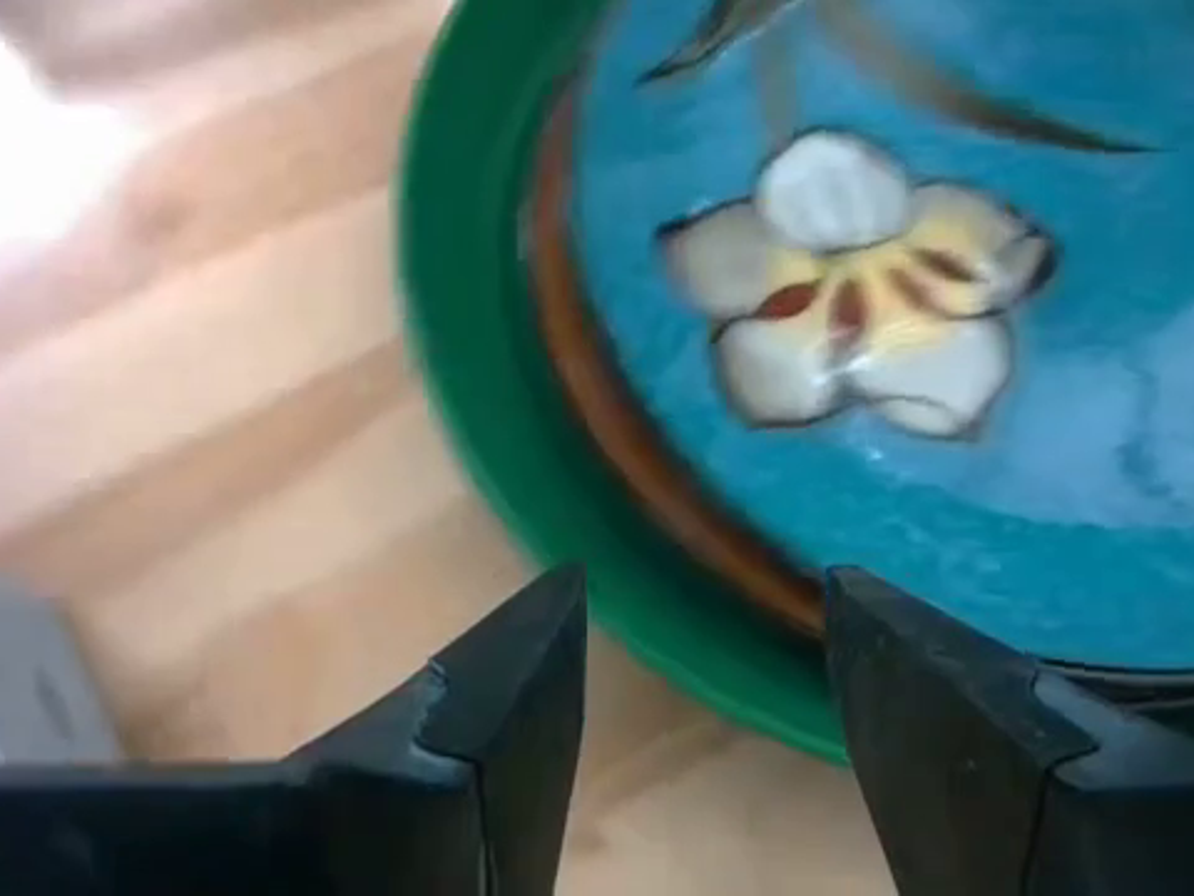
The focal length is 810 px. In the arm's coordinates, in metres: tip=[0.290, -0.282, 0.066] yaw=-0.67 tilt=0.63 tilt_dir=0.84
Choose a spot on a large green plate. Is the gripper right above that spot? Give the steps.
Large green plate: pixel (667, 608)
Where the gripper would land: (683, 619)
Offset right in the image ≈ -0.002 m
Offset up in the image ≈ 0.002 m
Image right, in the arm's axes = (cos(yaw), sin(yaw)) = (cos(-0.67), sin(-0.67)) = (0.784, -0.621)
Image up, in the arm's axes = (-sin(yaw), cos(yaw)) = (0.621, 0.784)
Move = offset right × image right + offset up × image up = -0.002 × (0.784, -0.621) + 0.002 × (0.621, 0.784) = (0.000, 0.003) m
Target = tip + move = (0.290, -0.282) + (0.000, 0.003) = (0.290, -0.279) m
Length of the move = √(0.000² + 0.003²) = 0.003 m
Lined up (within 0.02 m)? 0.003 < 0.02, so yes
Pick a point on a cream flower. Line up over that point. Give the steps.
Cream flower: pixel (856, 272)
Where the gripper would land: (683, 619)
Offset right in the image ≈ 0.041 m
Offset up in the image ≈ 0.075 m
Image right, in the arm's axes = (cos(yaw), sin(yaw)) = (cos(-0.67), sin(-0.67)) = (0.784, -0.621)
Image up, in the arm's axes = (-sin(yaw), cos(yaw)) = (0.621, 0.784)
Move = offset right × image right + offset up × image up = 0.041 × (0.784, -0.621) + 0.075 × (0.621, 0.784) = (0.079, 0.033) m
Target = tip + move = (0.290, -0.282) + (0.079, 0.033) = (0.369, -0.249) m
Length of the move = √(0.079² + 0.033²) = 0.086 m
Already lined up (within 0.02 m)? 0.086 ≥ 0.02, so no
